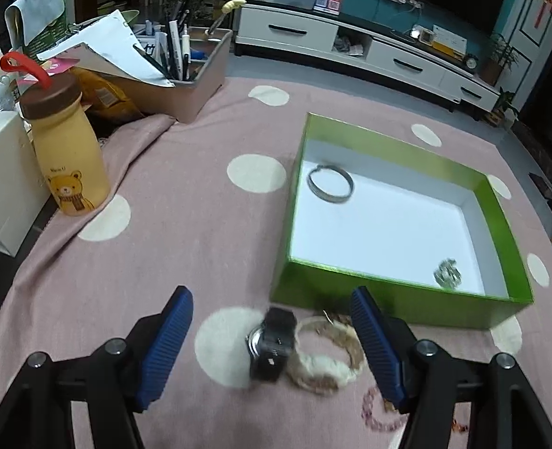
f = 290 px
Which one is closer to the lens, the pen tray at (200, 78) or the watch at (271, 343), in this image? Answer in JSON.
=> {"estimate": "watch"}
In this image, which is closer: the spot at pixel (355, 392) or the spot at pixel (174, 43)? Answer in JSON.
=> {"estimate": "spot at pixel (355, 392)"}
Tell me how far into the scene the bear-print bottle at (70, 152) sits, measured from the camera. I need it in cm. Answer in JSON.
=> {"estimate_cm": 21.0}
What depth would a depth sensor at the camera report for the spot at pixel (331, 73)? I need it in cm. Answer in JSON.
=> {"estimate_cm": 171.4}
